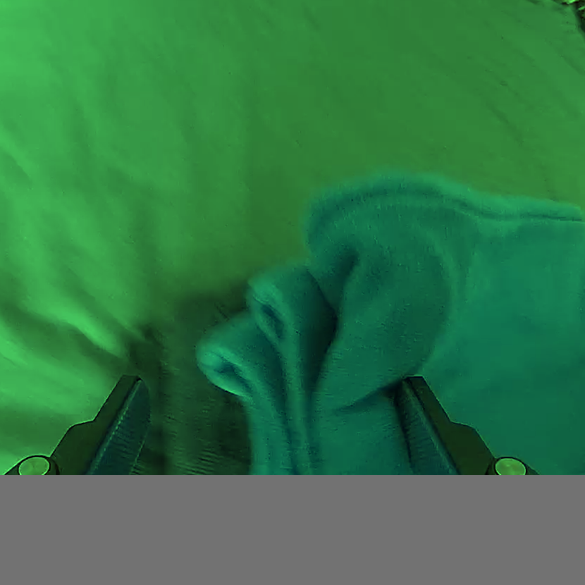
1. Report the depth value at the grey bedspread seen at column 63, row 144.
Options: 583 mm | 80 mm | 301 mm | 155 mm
301 mm
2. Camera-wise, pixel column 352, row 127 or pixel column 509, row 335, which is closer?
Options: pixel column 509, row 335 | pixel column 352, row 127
pixel column 509, row 335
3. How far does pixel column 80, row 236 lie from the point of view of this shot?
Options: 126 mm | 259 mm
259 mm
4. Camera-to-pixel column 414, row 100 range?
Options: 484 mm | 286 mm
484 mm
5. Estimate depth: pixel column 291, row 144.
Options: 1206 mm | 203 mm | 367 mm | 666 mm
367 mm
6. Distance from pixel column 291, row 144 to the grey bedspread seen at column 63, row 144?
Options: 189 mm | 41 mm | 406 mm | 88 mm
189 mm
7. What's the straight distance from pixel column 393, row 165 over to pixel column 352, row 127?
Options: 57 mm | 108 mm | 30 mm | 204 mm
57 mm
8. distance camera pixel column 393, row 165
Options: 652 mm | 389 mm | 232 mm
389 mm
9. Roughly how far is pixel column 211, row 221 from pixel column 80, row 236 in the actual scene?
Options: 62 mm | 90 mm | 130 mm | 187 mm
90 mm
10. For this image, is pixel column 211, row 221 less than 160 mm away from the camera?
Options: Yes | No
No
